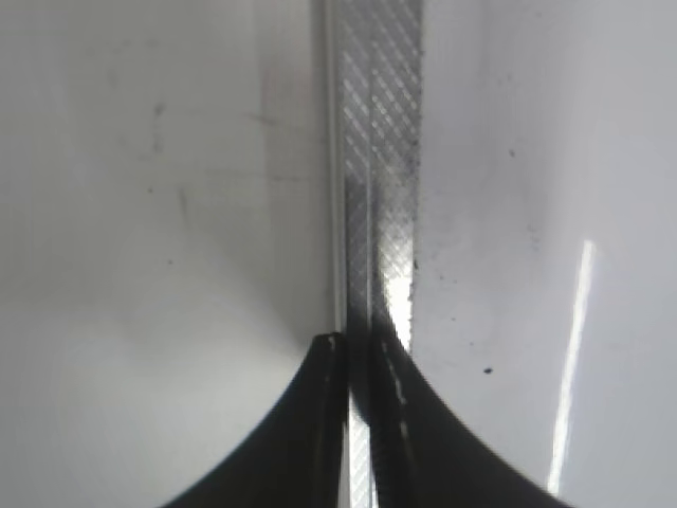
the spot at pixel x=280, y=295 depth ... 12 centimetres
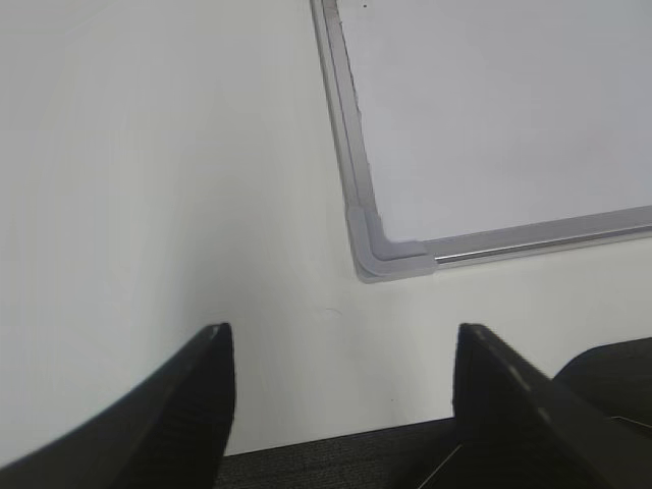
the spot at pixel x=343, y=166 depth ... 34 centimetres
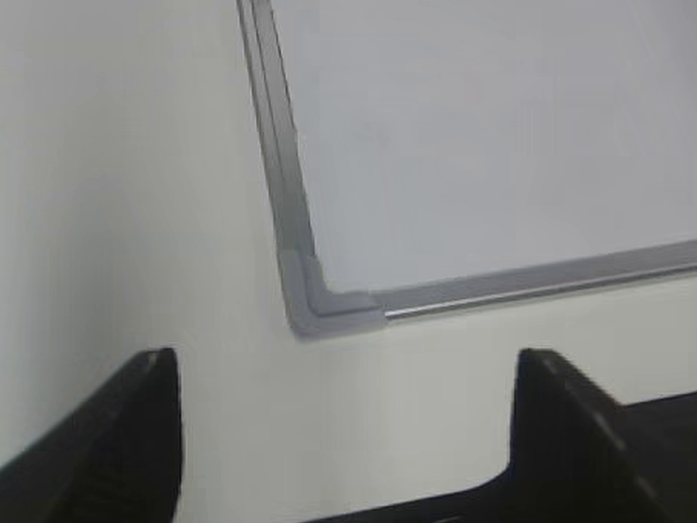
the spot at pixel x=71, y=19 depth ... 43 centimetres
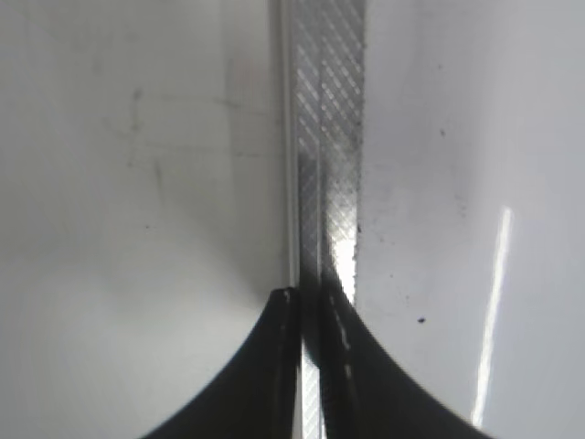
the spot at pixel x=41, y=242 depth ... 11 centimetres
